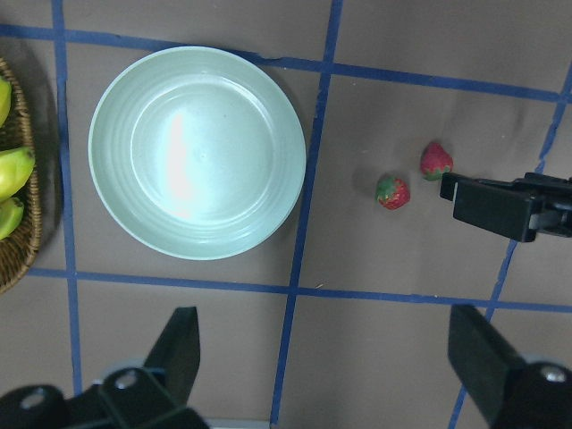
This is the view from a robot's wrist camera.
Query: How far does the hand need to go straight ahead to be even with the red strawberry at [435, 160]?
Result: The remaining forward travel before the fingers are even with the red strawberry at [435, 160] is 25.8 cm.
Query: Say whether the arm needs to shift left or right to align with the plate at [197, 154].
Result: The side of the gripper that the plate at [197, 154] is on is the left.
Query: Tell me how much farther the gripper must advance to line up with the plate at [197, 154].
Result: The plate at [197, 154] lies ahead of the gripper tips, along the gripper axis, by 25.4 cm.
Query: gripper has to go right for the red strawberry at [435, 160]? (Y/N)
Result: Y
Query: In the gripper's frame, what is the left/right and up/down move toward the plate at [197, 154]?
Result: The sideways and vertical offset from the gripper's axis to the plate at [197, 154] is 10.8 cm left and 4.4 cm up.
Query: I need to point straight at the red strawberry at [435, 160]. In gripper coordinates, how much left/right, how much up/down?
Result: To center the red strawberry at [435, 160] on the tool axis, the gripper moves 12.0 cm right and 3.8 cm up.
